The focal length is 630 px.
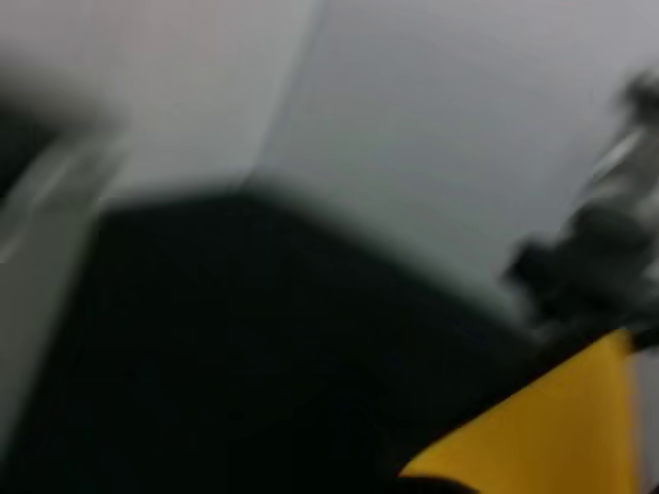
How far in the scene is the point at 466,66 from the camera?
2.775 feet

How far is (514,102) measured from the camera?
84.1 centimetres

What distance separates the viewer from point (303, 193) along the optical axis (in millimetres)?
912

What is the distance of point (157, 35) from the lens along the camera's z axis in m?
0.613

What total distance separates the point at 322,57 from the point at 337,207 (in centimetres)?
20.9

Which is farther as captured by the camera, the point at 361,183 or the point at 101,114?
the point at 361,183

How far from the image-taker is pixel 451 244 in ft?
2.896

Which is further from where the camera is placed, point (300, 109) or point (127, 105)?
point (300, 109)

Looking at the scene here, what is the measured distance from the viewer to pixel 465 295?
88.9 cm

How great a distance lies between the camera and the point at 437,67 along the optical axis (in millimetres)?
852

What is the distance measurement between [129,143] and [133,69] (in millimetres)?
82

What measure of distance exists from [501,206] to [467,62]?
19.9 cm

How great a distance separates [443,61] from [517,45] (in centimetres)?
9.6

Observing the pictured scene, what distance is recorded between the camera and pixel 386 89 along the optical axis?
0.867 metres

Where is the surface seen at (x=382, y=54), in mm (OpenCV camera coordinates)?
(82, -268, 860)

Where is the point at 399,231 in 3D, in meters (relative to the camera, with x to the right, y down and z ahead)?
(0.109, -0.027, 0.896)

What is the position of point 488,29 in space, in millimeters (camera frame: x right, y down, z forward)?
(219, -291, 834)

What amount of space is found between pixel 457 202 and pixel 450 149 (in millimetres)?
73

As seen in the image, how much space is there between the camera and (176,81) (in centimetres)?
67.4

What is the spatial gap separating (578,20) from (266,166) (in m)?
0.456

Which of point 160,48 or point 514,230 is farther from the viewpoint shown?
point 514,230
